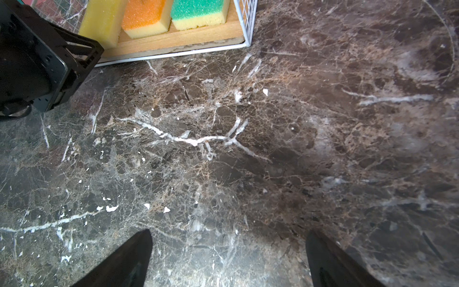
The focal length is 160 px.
How far apart are the fingertips and the sponge at 192,13? Tell me briefly. Answer: 0.224 m from the fingertips.
